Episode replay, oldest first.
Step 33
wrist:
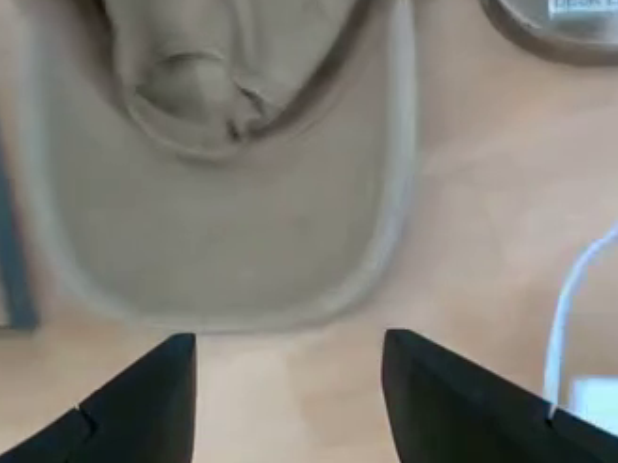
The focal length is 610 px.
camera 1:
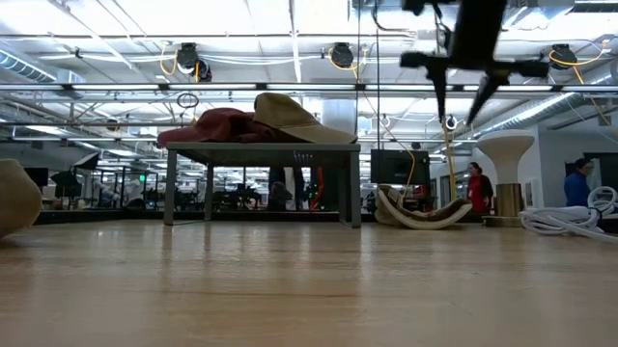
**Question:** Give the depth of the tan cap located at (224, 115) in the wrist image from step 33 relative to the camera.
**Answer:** About 28.3cm from the camera.

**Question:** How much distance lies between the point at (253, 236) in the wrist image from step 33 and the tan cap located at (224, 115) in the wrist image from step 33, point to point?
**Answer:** The distance is about 5.8cm.

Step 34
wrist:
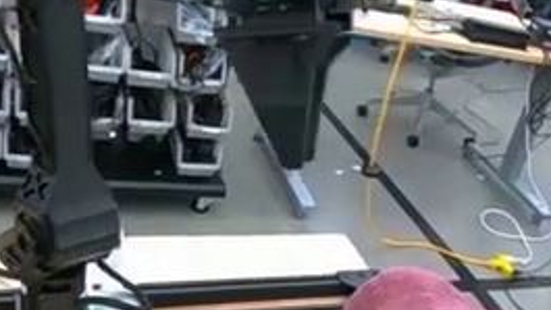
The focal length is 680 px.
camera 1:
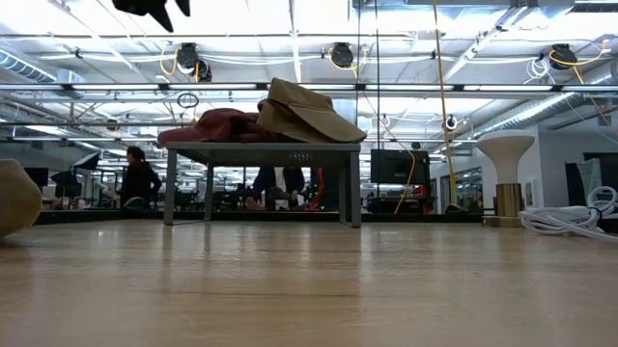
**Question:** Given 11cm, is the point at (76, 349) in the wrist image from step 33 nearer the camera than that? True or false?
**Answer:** False

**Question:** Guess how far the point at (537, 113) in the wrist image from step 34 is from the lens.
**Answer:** Estimated at 297.3cm.

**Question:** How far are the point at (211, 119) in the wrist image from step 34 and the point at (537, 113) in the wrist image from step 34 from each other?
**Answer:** The distance is about 152.2cm.

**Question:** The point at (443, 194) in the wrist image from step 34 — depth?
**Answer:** About 305.1cm.

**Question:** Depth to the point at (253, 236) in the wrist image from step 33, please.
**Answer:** Maybe 28.1cm.

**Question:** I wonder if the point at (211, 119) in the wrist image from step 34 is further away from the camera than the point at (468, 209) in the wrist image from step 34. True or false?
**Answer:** False

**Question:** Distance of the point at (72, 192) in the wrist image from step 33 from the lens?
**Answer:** 27.1cm, roughly.

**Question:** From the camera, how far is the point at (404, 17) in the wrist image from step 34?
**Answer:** That's 251.2cm.

